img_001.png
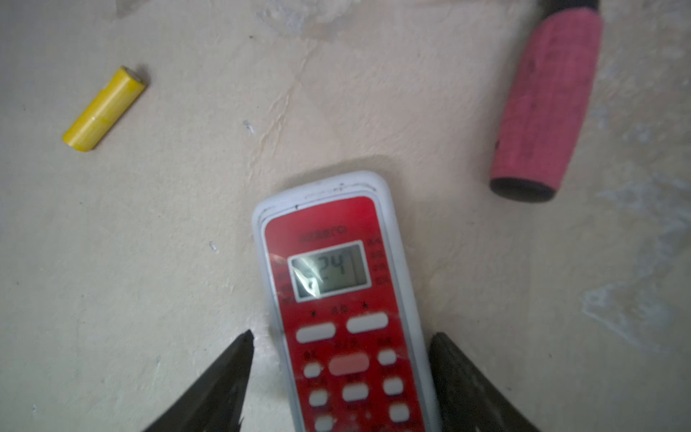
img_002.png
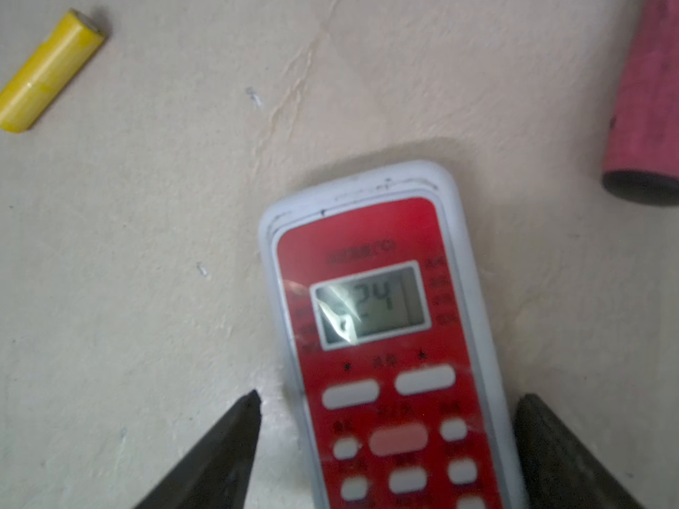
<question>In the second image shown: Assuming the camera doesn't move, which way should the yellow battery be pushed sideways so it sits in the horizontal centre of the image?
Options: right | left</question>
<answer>right</answer>
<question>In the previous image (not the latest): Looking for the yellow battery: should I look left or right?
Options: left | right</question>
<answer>left</answer>
